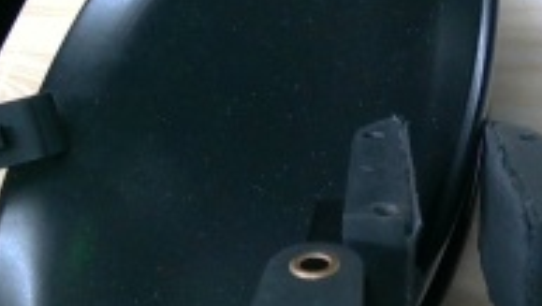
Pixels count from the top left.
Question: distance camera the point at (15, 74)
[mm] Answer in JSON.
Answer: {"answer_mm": 430}

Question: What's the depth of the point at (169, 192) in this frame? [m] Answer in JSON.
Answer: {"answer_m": 0.223}

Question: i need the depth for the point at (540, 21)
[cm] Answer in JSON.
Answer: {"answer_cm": 16.3}

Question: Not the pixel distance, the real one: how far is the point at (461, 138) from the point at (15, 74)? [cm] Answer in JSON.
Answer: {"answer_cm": 38.7}

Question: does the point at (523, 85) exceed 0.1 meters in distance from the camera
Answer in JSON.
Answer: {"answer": true}

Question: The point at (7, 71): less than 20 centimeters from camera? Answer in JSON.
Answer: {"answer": false}

